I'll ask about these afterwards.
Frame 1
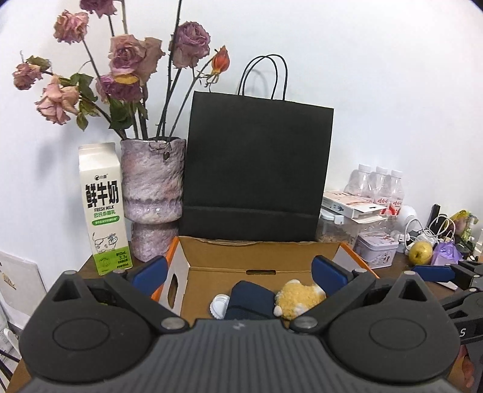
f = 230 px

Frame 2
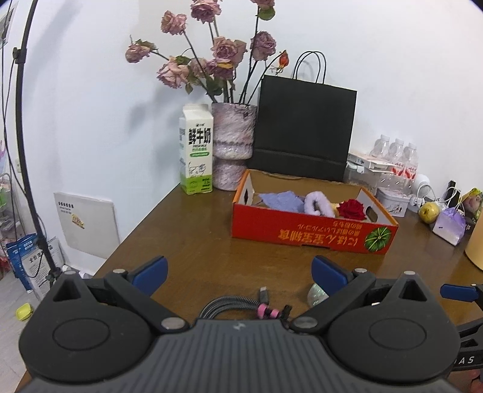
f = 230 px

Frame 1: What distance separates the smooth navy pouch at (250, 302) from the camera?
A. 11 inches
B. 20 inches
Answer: A
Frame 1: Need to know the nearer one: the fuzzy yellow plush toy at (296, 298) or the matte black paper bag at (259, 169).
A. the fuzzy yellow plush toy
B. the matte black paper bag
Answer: A
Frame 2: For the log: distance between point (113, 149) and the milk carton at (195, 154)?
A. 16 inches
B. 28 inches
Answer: A
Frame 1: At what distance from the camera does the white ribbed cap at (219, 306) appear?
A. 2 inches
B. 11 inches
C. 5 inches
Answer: B
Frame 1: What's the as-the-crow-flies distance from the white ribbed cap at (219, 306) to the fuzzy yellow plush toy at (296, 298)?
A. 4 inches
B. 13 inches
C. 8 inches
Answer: A
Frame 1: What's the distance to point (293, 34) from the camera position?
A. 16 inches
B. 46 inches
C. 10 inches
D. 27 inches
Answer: A
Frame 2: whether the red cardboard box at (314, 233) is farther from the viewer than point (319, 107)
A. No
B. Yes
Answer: A
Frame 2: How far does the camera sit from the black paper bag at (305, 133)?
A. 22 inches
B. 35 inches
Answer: A
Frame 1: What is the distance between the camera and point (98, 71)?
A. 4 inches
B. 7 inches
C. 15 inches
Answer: C
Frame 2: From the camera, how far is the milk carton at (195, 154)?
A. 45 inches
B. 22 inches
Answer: B
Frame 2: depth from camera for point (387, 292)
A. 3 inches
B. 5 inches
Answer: A
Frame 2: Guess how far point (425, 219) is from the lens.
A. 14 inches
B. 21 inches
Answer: B
